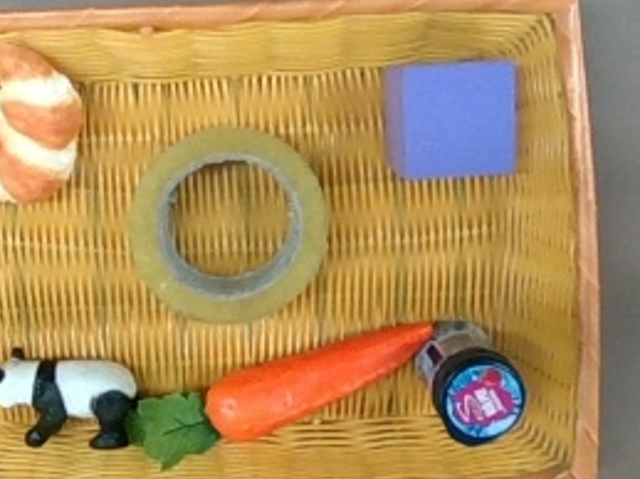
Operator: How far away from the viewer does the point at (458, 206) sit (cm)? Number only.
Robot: 58.9
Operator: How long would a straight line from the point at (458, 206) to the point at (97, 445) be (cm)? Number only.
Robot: 26.0
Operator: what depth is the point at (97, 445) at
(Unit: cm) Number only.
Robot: 56.5
